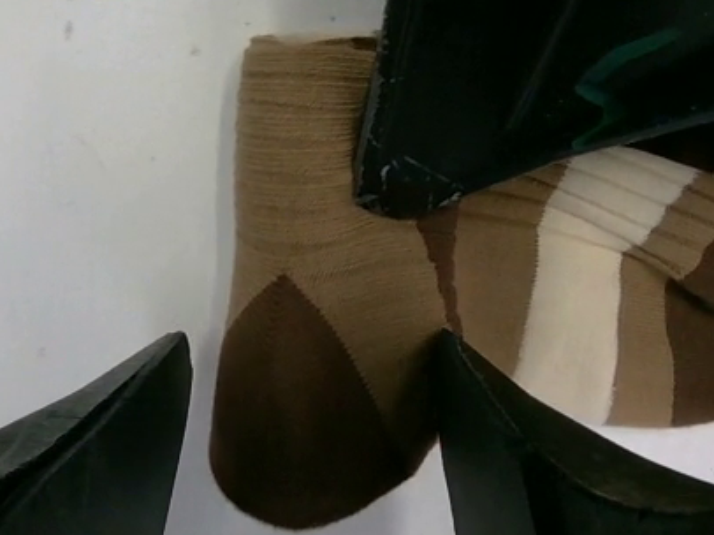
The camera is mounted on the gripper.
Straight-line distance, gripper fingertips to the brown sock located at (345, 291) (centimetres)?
1.8
